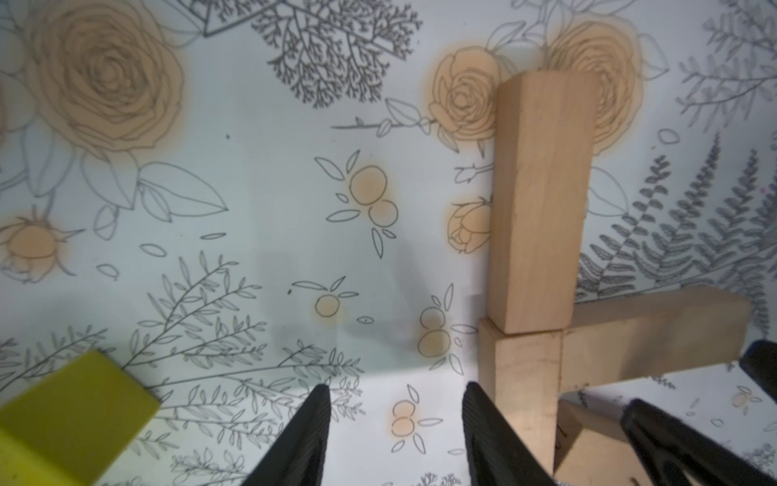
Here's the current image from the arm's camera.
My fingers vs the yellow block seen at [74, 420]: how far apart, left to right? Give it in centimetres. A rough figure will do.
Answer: 9 to the left
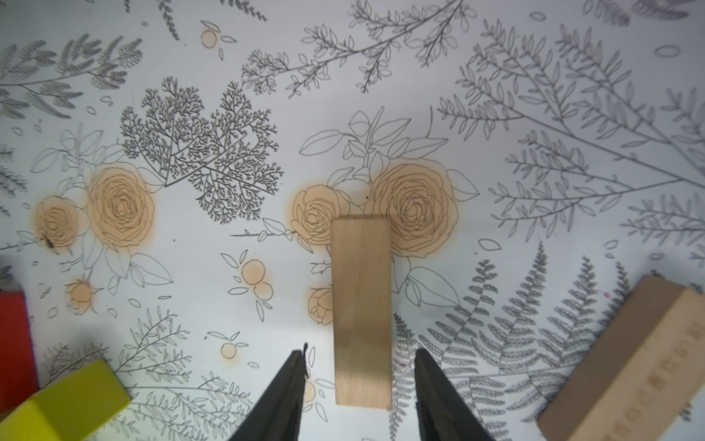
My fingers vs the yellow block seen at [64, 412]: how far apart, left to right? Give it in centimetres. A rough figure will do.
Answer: 14 to the left
